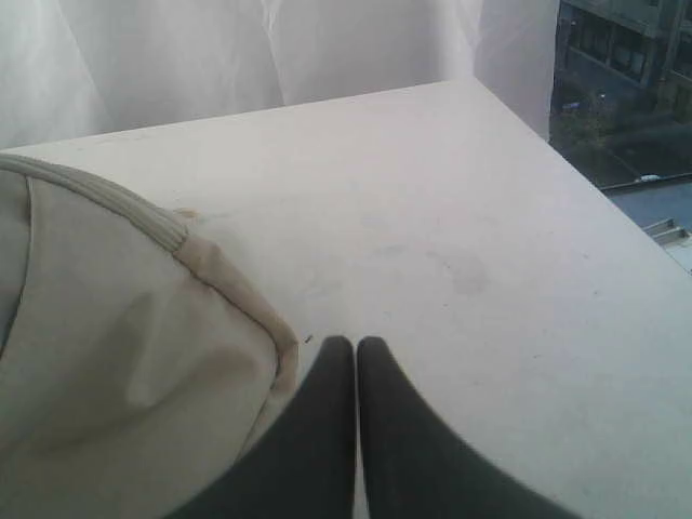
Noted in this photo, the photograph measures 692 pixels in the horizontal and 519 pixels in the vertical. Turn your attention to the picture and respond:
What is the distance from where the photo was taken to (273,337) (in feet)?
1.053

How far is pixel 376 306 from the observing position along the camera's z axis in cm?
38.0

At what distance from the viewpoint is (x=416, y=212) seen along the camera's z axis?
0.474 meters

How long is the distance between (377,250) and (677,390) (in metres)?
0.221

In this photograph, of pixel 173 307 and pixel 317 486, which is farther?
pixel 173 307

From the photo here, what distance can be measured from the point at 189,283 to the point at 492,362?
7.32 inches

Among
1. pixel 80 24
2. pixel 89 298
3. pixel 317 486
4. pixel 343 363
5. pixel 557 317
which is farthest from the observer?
pixel 80 24

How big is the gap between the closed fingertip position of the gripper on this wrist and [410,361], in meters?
0.223

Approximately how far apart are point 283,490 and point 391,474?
0.014 m

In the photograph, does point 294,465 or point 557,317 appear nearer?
point 294,465

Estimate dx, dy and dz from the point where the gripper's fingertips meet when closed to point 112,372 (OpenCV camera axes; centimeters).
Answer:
(-10.3, 2.6, 11.6)

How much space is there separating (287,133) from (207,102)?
164 millimetres

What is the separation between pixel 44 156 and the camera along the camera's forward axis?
2.241ft

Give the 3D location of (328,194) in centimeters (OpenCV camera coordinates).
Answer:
(-1.6, -4.2, 51.9)

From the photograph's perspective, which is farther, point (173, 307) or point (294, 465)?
point (173, 307)

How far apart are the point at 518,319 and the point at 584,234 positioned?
11.4 cm

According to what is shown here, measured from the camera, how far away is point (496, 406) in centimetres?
30.2

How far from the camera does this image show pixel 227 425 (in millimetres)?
279

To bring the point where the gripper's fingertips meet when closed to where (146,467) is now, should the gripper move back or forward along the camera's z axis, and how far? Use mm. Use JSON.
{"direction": "forward", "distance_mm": 129}

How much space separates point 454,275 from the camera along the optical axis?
0.399 metres

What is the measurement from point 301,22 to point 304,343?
0.498m

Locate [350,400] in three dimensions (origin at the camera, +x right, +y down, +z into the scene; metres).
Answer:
(0.001, 0.030, 0.098)

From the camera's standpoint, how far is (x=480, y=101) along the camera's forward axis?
66.5 centimetres

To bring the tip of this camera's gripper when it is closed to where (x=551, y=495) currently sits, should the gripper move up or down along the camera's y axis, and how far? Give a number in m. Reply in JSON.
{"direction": "down", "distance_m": 0.090}

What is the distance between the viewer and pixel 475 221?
1.486 ft

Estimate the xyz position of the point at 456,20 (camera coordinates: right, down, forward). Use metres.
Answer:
(0.153, -0.297, 0.733)

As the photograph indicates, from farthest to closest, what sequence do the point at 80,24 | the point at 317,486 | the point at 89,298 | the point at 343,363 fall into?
the point at 80,24 > the point at 89,298 > the point at 343,363 > the point at 317,486
